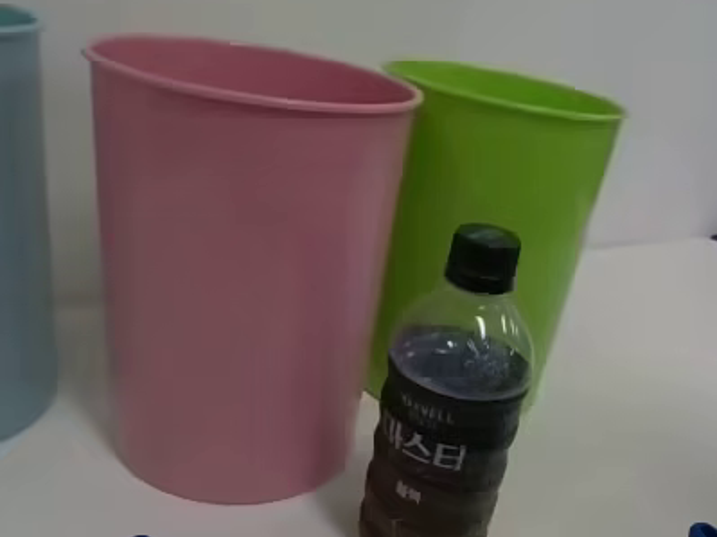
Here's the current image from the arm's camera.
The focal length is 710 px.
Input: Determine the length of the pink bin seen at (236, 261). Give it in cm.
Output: 26.3
